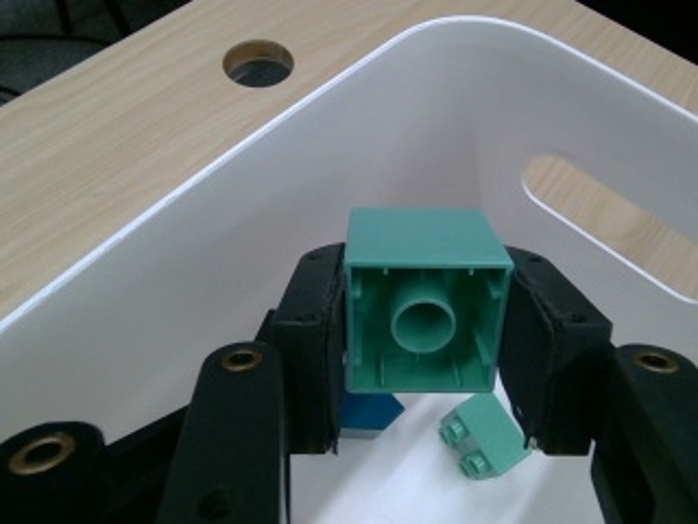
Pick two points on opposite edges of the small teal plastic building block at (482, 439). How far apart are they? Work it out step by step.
Real size ≈ 3.0 cm
Edges: (460, 407), (505, 471)
Size in pixels = sqrt((505 - 460)^2 + (471 - 407)^2) = 78 px
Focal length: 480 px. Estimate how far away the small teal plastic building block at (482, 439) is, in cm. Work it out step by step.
Distance = focal length * real size / size in pixels = 480 * 3.0 / 78 = 18.5 cm
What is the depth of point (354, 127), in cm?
14.8
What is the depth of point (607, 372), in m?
0.072
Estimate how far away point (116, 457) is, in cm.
6.0
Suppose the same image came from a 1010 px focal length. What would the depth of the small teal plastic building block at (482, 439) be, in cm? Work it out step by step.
Distance = focal length * real size / size in pixels = 1010 * 3.0 / 78 = 38.8 cm
